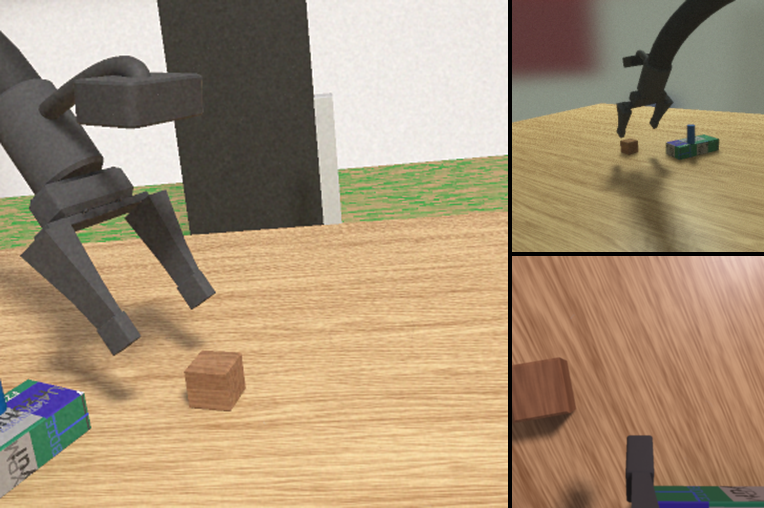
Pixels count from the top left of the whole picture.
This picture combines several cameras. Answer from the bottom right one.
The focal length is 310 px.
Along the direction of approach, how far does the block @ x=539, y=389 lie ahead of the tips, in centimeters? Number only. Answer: 3.8
